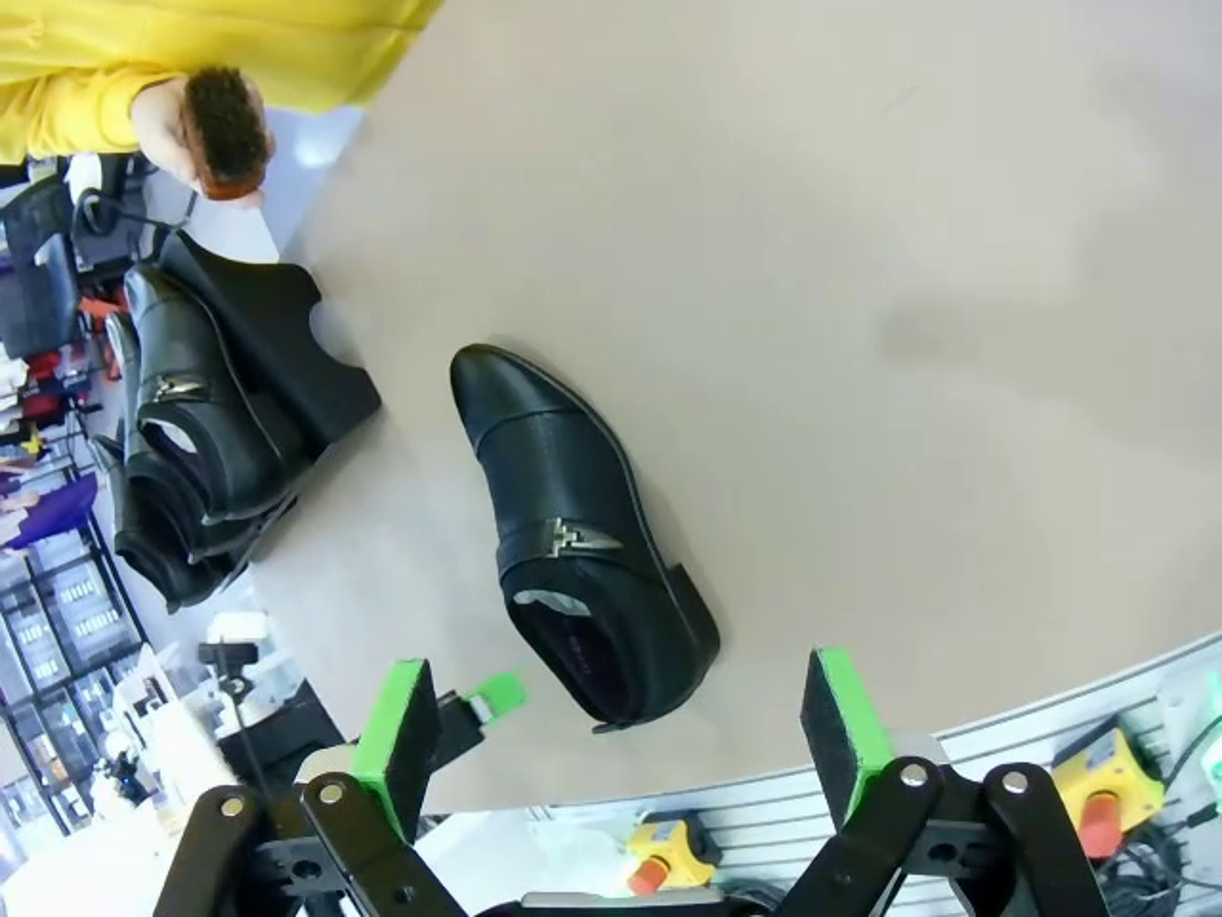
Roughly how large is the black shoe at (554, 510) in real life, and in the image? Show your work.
Actual span ≈ 27.0 cm
Endpoints: (467, 346), (662, 713)
Span in pixels = √((662 - 467)² + (713 - 346)²) = 416 px
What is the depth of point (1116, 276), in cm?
25.6
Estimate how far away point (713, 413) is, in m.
0.405
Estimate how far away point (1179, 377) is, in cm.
25.1
